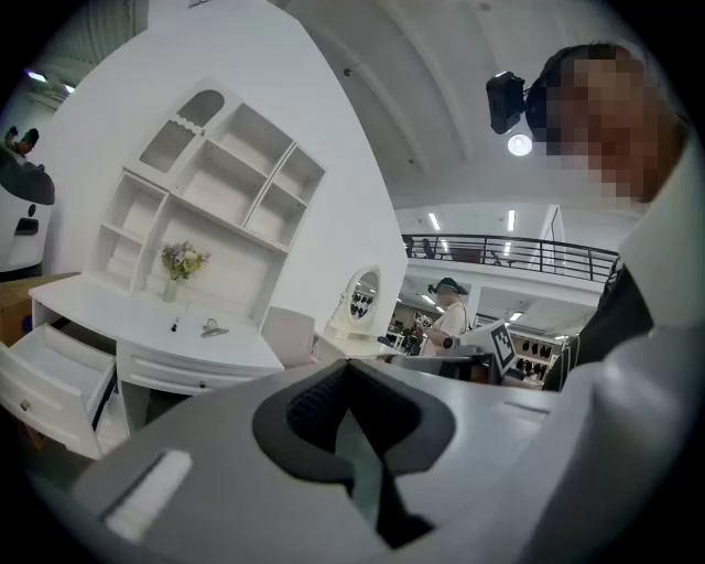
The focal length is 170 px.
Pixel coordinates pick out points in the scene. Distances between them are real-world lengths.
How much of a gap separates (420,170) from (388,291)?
4461 millimetres

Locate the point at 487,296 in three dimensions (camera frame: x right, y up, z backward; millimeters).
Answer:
(3427, -434, -3427)

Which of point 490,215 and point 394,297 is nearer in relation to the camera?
point 394,297

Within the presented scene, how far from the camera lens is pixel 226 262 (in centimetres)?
91.8

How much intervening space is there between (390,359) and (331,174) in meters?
1.587

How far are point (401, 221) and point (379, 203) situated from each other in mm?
4124

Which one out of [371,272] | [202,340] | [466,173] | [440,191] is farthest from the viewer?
[440,191]

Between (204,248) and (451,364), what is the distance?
1.216m

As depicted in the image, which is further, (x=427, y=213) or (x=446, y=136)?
(x=427, y=213)

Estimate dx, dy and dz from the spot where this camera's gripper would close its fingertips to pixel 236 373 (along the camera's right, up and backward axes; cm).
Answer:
(-42.3, -29.6, -38.7)

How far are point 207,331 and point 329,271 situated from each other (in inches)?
42.14

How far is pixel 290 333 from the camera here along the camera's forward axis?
122.5 cm

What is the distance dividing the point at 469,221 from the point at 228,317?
19.495ft

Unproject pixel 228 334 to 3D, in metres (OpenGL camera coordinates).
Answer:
(-0.584, -0.267, -0.685)

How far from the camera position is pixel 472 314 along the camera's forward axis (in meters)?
3.311

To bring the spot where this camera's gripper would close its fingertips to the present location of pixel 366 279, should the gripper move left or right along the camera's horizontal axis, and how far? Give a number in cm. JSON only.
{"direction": "right", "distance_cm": 19.0}

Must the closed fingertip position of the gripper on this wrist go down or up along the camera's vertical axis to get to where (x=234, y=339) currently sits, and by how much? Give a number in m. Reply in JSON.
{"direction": "down", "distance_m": 0.228}

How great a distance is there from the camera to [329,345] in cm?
131.9

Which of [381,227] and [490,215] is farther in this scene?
[490,215]

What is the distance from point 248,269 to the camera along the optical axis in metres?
1.024

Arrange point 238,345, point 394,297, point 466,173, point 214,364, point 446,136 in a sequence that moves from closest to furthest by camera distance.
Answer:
point 214,364 < point 238,345 < point 394,297 < point 446,136 < point 466,173

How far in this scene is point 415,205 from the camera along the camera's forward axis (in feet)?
16.511

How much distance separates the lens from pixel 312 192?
1.040 m

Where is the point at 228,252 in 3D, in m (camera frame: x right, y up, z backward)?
(-0.765, 0.169, -0.920)

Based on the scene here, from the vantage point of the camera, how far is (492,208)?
12.494ft

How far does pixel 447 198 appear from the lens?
14.663 feet

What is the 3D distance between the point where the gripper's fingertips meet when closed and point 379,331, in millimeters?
2316
